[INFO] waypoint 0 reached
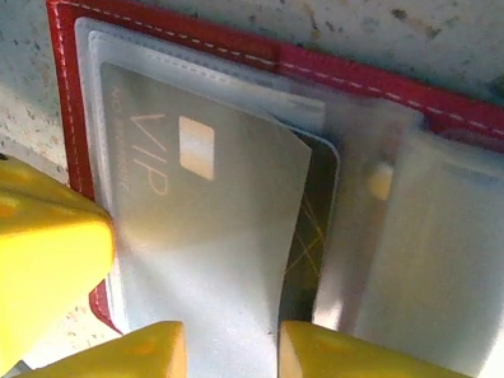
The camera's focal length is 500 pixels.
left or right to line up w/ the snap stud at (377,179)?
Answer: Right
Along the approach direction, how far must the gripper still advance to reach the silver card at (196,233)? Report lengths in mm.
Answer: 16 millimeters
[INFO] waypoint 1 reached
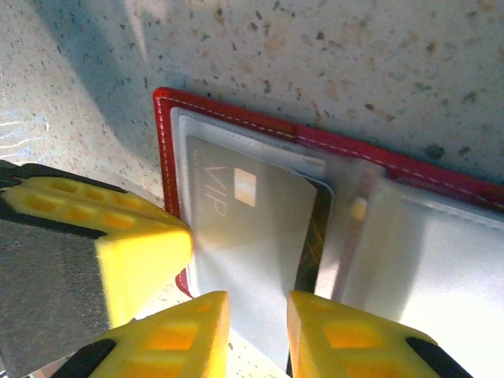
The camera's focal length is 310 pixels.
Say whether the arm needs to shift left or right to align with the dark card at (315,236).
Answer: Right
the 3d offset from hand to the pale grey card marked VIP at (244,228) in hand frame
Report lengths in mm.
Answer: Left 4 millimeters, up 17 millimeters, forward 17 millimeters
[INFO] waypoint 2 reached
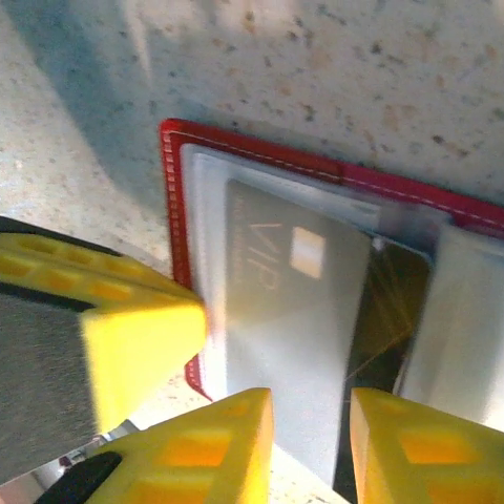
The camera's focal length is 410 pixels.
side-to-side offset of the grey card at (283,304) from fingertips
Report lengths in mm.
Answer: Left 7 millimeters
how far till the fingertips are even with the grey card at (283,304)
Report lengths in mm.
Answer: 18 millimeters
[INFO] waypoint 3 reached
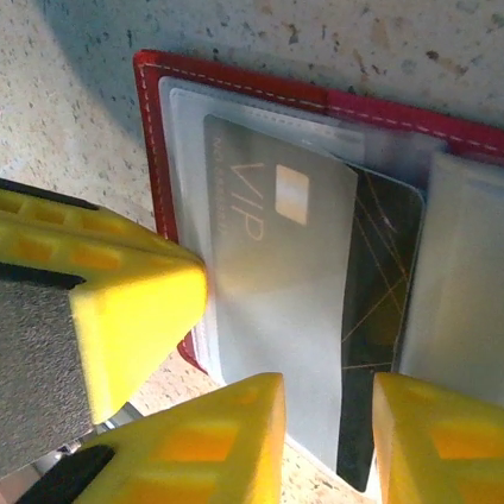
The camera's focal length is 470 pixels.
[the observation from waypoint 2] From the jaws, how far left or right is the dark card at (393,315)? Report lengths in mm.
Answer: Right 16 millimeters
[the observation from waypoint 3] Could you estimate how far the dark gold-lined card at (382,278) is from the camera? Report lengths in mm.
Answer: 88 millimeters
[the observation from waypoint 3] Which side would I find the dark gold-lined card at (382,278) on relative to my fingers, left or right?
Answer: Right
